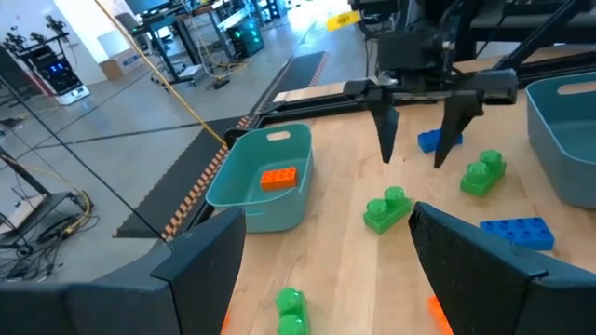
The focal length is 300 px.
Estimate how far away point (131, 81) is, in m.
5.533
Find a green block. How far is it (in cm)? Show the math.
Position in the image: (485, 172)
Edges: (467, 192), (500, 154)
Size in the image = √((500 - 467)² + (192 - 154)²) = 50 px
Actual size ≈ 6.7 cm
Distance from the camera = focal length × actual size / size in the image = 300 × 6.7 / 50 = 40.2 cm
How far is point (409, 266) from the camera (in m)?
0.360
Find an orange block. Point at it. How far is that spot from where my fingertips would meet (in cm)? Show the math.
Where the fingertips would meet: pixel (328, 223), depth ≈ 11.0 cm
Orange block: pixel (277, 180), depth ≈ 54.3 cm
Ahead = object depth - fingertip depth = 54.3 - 11.0 = 43.3 cm
Right of the fingertips ≈ -5.0 cm
Down from the fingertips ≈ -0.2 cm
Total distance = √(ahead² + right² + down²) = √(43.3² + (-5.0)² + (-0.2)²) = 43.6 cm
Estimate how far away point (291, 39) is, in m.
4.932
